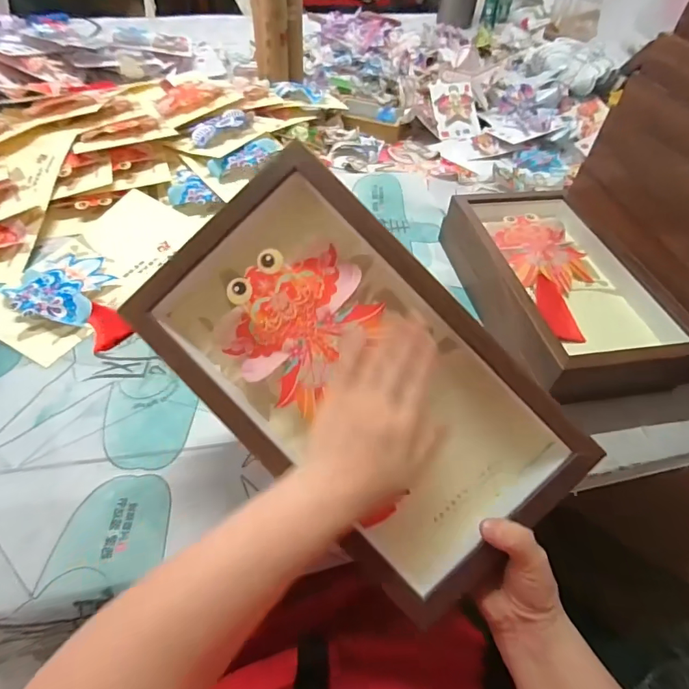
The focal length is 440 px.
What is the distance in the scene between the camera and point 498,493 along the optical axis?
0.375m

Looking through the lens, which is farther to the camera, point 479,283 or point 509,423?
point 479,283

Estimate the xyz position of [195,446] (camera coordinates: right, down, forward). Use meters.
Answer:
(-0.165, 0.114, 0.485)

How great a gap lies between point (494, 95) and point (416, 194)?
509 mm

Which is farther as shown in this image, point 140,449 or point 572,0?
point 572,0

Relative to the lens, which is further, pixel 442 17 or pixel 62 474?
pixel 442 17

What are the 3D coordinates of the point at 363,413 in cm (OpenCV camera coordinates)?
(1.3, 5.0, 31.7)

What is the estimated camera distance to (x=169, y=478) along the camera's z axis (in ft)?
1.509

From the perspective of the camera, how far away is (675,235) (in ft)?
1.760

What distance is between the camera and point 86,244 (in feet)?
2.298

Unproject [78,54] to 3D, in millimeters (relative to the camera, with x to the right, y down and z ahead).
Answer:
(-640, -698, 1048)

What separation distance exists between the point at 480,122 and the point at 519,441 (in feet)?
3.043

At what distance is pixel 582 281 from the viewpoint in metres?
0.611

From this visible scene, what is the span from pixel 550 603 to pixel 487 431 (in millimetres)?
134

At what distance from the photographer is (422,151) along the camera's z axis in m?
0.982

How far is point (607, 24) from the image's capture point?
1.370m

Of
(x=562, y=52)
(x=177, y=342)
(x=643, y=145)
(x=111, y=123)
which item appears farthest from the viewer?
(x=562, y=52)

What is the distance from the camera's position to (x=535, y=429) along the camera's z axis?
14.59 inches

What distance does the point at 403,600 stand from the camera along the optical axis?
1.115 feet

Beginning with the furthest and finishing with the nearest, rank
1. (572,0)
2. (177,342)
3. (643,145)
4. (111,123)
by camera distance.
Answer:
(572,0) > (111,123) > (643,145) > (177,342)

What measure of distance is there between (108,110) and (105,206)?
0.249 meters

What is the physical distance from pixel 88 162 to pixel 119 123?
0.331 ft

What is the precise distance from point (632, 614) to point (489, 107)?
130.6cm
